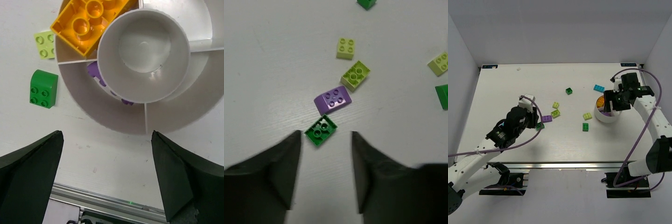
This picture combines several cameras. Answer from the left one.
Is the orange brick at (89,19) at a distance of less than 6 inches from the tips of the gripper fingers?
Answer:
Yes.
